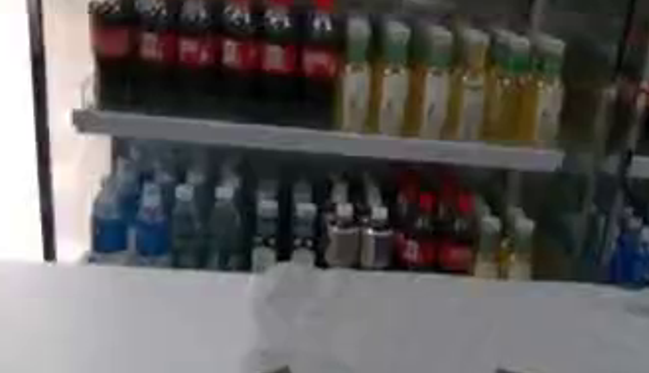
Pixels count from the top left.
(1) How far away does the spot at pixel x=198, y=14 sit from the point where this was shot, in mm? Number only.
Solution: 1144
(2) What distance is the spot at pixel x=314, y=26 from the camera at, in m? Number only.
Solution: 1.155
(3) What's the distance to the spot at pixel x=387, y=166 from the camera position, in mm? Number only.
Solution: 1430
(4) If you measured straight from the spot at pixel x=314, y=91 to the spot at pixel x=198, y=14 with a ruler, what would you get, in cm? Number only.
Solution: 23.8
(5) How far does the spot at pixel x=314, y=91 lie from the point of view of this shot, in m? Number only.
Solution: 1.199
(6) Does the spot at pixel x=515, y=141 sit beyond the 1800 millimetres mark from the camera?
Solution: no
